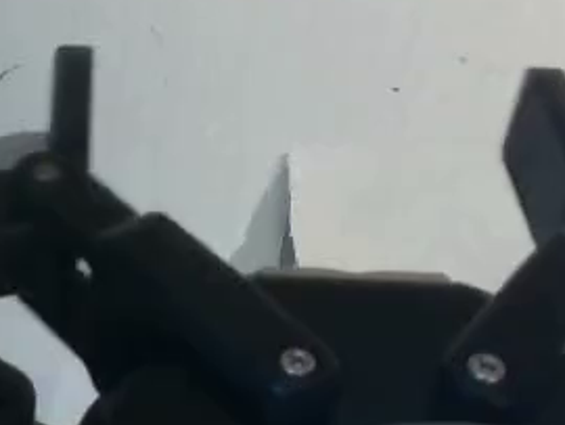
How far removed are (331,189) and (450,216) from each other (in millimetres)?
69

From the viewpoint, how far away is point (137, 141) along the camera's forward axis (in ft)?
2.210

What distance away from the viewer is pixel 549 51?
64.0cm

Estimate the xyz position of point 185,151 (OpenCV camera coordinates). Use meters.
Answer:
(-0.052, -0.033, 0.679)

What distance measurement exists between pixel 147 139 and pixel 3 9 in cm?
10.5

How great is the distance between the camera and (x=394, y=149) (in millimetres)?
682

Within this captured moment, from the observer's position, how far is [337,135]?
0.673 metres

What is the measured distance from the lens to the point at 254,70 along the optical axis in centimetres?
64.4

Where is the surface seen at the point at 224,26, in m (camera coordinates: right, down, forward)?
(-0.028, -0.091, 0.626)

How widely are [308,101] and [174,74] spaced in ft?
0.230

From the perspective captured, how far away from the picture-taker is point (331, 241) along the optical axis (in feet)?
2.358

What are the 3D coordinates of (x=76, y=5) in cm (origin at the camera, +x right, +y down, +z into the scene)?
(-10.0, -10.1, 61.5)

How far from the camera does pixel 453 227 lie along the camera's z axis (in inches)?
28.34

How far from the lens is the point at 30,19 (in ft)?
2.033

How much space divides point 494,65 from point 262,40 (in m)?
0.115

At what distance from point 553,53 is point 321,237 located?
0.154 m

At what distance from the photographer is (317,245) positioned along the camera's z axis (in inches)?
27.28

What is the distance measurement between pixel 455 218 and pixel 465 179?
0.029 m
